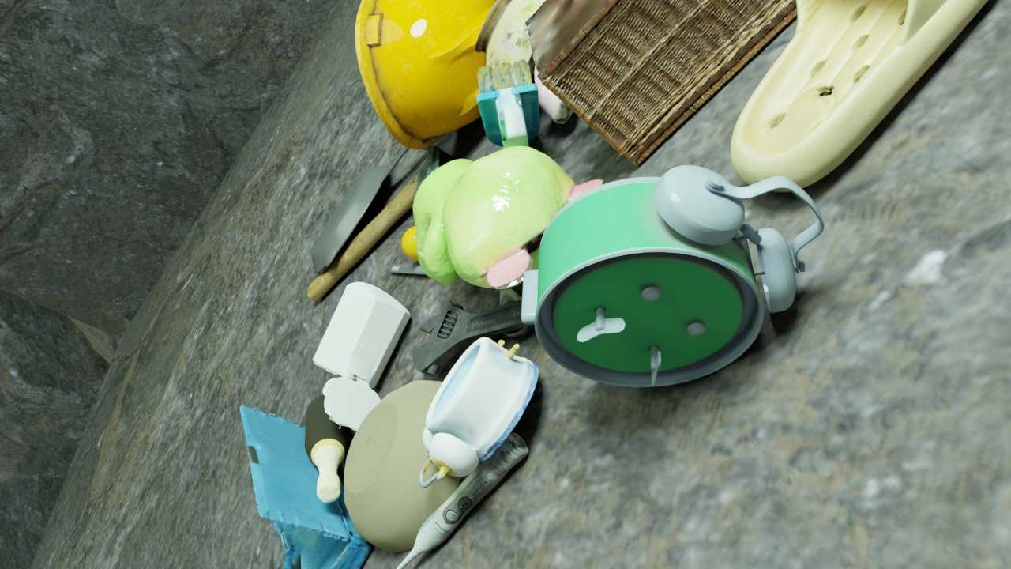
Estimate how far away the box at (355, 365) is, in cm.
75.8
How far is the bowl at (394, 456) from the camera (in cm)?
63.1
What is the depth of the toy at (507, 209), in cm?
62.6
